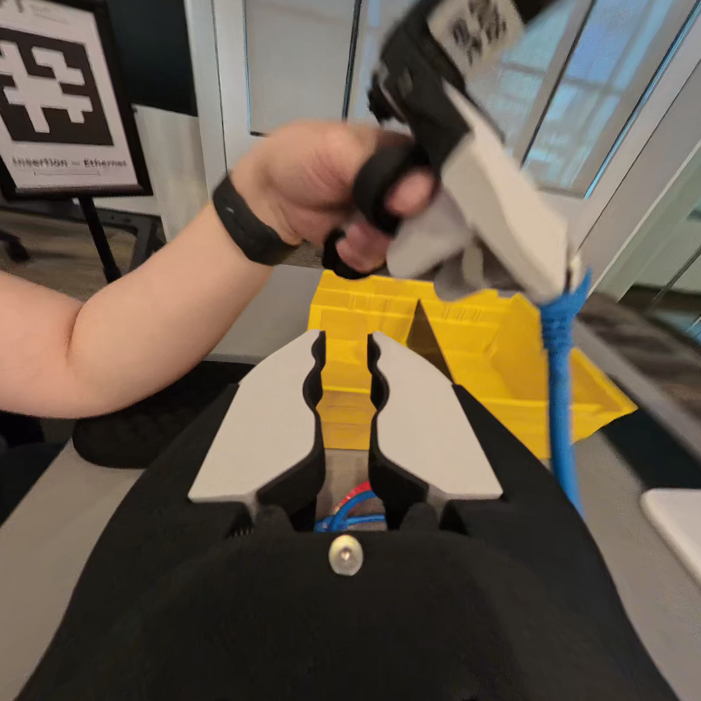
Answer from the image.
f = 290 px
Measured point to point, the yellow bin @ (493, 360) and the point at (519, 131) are 289 cm apart.
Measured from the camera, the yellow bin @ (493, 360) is 45 cm away.
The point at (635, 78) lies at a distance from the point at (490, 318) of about 331 cm.
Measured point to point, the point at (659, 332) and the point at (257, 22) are 378 cm apart.
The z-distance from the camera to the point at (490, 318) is 43 cm.
